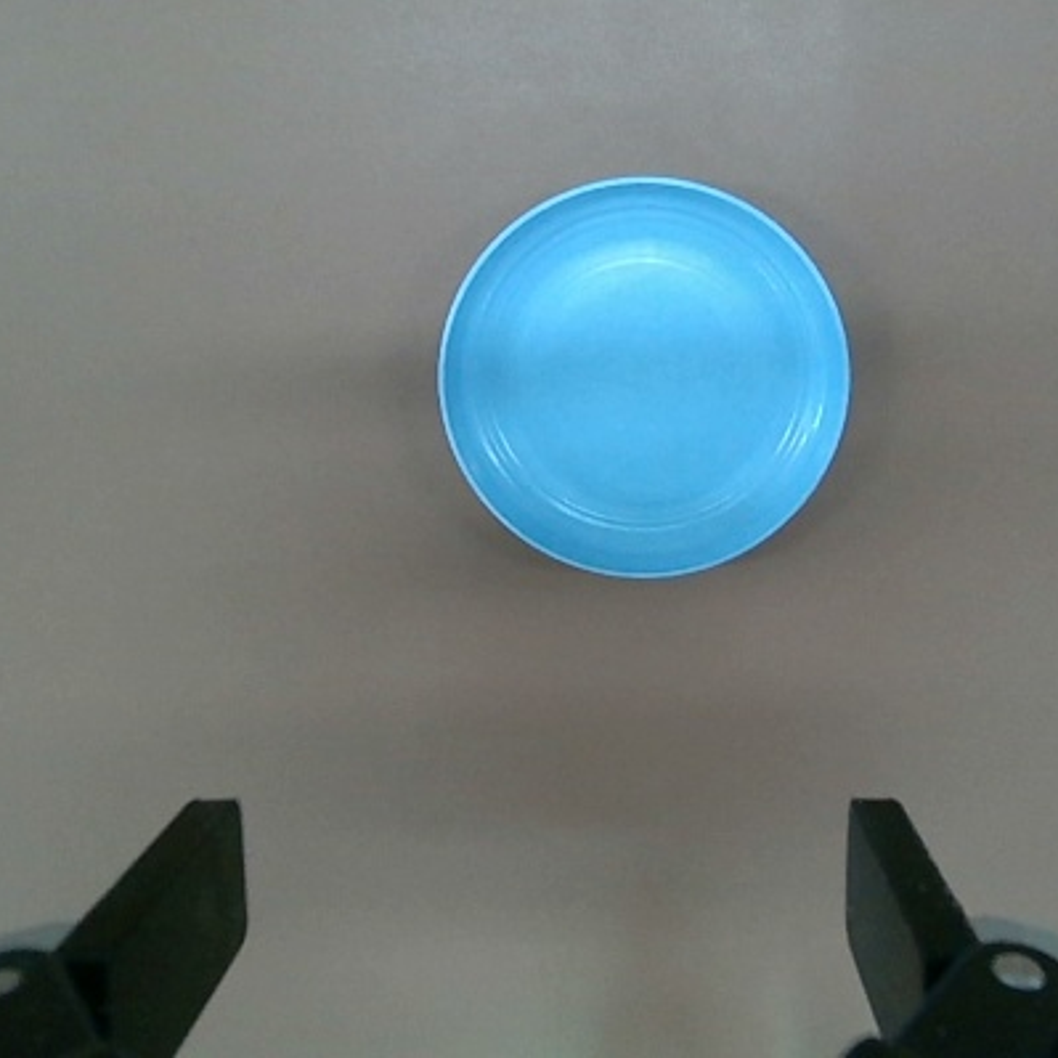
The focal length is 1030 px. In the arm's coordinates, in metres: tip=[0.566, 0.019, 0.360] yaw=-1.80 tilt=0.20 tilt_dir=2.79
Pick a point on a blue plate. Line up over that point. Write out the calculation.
Blue plate: at (645, 380)
Where the gripper would land: (608, 351)
Offset right in the image: about 0.019 m
Offset up in the image: about -0.015 m
Image right, in the arm's axes = (cos(yaw), sin(yaw)) = (cos(-1.80), sin(-1.80)) = (-0.227, -0.974)
Image up, in the arm's axes = (-sin(yaw), cos(yaw)) = (0.974, -0.227)
Move = offset right * image right + offset up * image up = 0.019 * (-0.227, -0.974) + (-0.015) * (0.974, -0.227) = (-0.019, -0.015) m
Goal = tip + move = (0.566, 0.019) + (-0.019, -0.015) = (0.547, 0.004) m
Distance to move = sqrt((-0.019)^2 + (-0.015)^2) = 0.024 m
Lined up to begin with (within 0.02 m)? 0.024 >= 0.02, so no
